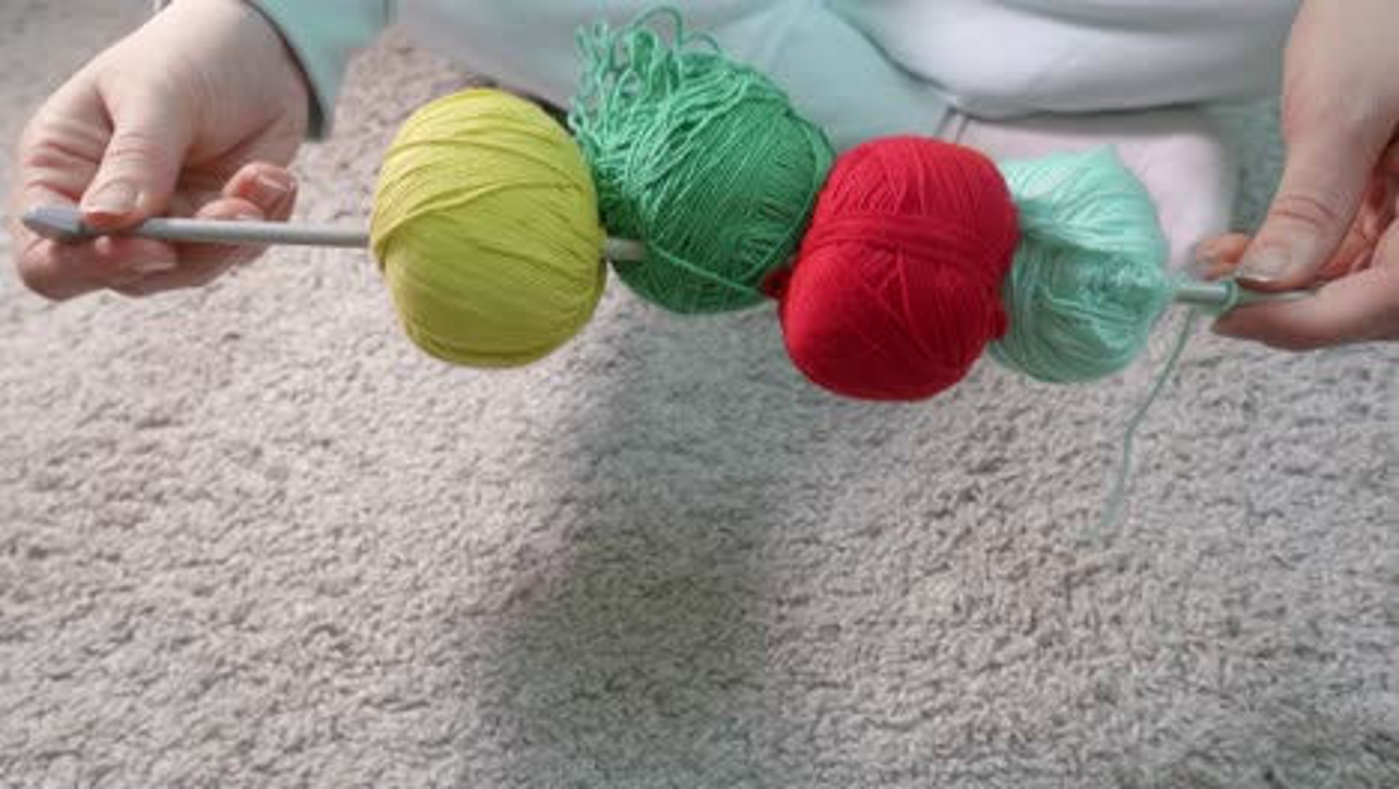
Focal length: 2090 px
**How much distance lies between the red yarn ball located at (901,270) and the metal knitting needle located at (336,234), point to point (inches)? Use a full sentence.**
The distance from the red yarn ball located at (901,270) to the metal knitting needle located at (336,234) is 6.0 inches.

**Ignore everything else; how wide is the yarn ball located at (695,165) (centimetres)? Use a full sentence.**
The width of the yarn ball located at (695,165) is 5.8 centimetres.

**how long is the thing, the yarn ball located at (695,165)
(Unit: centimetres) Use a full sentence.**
The longest side of the yarn ball located at (695,165) is approximately 8.2 centimetres.

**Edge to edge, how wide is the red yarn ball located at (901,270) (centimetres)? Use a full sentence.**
The true width of the red yarn ball located at (901,270) is 5.7 centimetres.

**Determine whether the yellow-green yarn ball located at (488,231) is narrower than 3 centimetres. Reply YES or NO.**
NO

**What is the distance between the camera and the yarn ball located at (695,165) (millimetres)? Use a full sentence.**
The distance from the camera to the yarn ball located at (695,165) is 553 millimetres.

